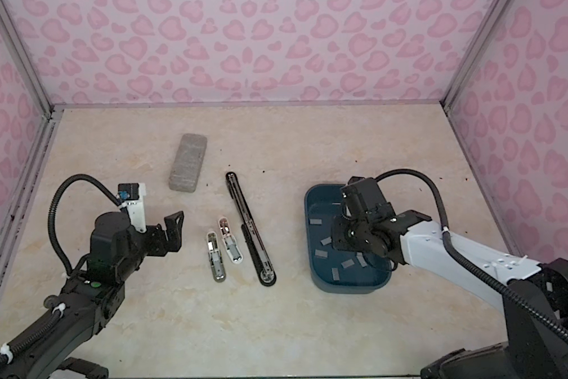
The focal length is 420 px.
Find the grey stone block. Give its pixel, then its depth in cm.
(185, 171), 105.0 cm
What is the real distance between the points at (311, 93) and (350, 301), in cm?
60.5
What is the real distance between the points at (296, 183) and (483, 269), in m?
0.573
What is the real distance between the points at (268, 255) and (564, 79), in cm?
71.0
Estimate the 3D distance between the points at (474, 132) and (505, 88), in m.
0.167
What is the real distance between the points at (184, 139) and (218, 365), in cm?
54.6
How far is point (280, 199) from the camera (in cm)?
103.4
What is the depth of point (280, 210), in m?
1.017
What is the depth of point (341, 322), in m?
0.845
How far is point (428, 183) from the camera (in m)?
0.732
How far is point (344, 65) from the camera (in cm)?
117.5
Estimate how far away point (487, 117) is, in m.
1.110
